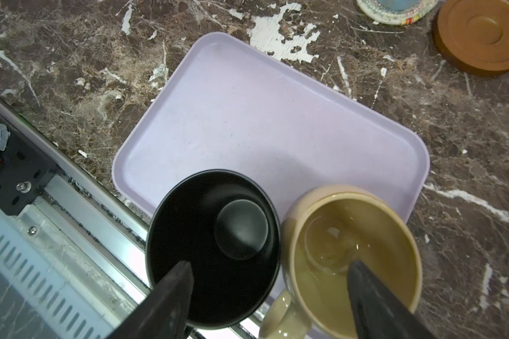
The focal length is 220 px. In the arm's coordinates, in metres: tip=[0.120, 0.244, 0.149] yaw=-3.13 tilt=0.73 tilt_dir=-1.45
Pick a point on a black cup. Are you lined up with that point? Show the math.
Black cup: pixel (212, 247)
Spot straight below the gripper: (271, 254)
Error right in the picture ≈ -0.064 m
Error up in the picture ≈ -0.007 m (measured in the arm's xy plane; from this camera angle, the point appears above the landing spot)
Picture right, in the arm's axes = (cos(yaw), sin(yaw)) = (cos(-3.13), sin(-3.13)) = (-1.000, -0.012)
Picture up, in the arm's axes = (-sin(yaw), cos(yaw)) = (0.012, -1.000)
Move = error right × picture right + error up × picture up = -0.064 × (-1.000, -0.012) + (-0.007) × (0.012, -1.000) = (0.064, 0.008) m
New position = tip + move = (0.120, 0.244) + (0.064, 0.008) = (0.184, 0.252) m
Length of the move = √(0.064² + 0.008²) = 0.064 m
Lined up (within 0.02 m)? 0.064 ≥ 0.02, so no
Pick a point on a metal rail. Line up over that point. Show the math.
Metal rail: pixel (72, 197)
Spot straight below the gripper: (271, 254)
Error right in the picture ≈ -0.248 m
Error up in the picture ≈ 0.041 m
Picture right, in the arm's axes = (cos(yaw), sin(yaw)) = (cos(-3.13), sin(-3.13)) = (-1.000, -0.012)
Picture up, in the arm's axes = (-sin(yaw), cos(yaw)) = (0.012, -1.000)
Move = error right × picture right + error up × picture up = -0.248 × (-1.000, -0.012) + 0.041 × (0.012, -1.000) = (0.248, -0.038) m
New position = tip + move = (0.120, 0.244) + (0.248, -0.038) = (0.368, 0.206) m
Length of the move = √(0.248² + (-0.038)²) = 0.251 m
Lined up before the move (within 0.02 m)? 0.251 ≥ 0.02, so no
